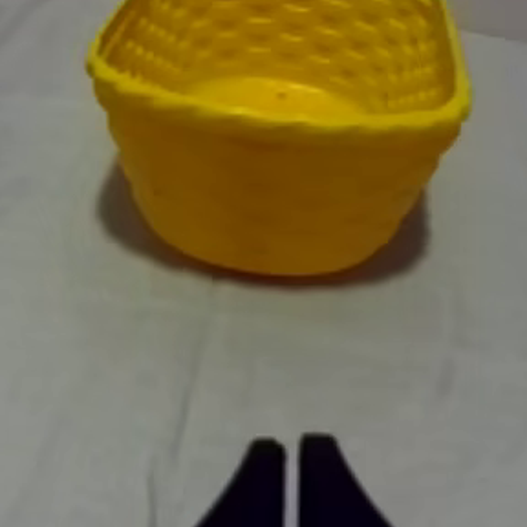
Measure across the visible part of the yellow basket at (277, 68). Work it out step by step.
Real size ~ 15.9 cm
Opposite edges: (107, 112), (467, 112)
Size in pixels = 467 - 107 = 360 px
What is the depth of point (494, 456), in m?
0.306
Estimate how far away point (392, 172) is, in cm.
30.9
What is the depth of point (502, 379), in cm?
33.7
